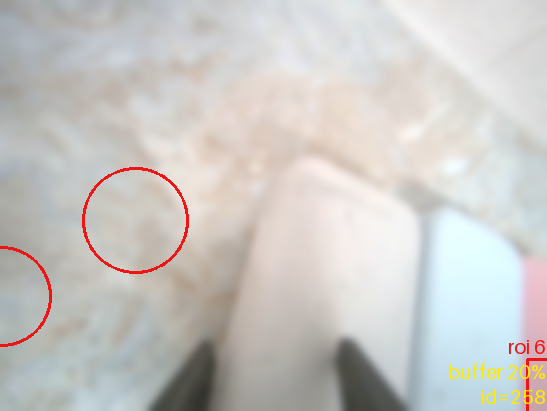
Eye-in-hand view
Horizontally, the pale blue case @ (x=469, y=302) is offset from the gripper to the right.
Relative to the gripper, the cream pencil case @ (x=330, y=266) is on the right.
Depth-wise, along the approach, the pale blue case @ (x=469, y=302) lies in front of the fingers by 1.5 in.
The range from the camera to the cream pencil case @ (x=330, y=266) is 4.1 in.
